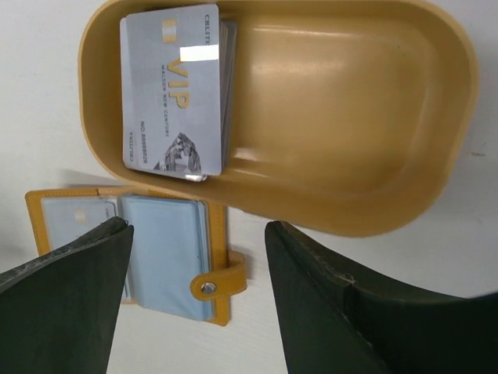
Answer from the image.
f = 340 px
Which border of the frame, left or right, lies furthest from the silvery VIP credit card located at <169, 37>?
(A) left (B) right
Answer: (B) right
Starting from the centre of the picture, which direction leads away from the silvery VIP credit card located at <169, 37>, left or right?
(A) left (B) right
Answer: (B) right
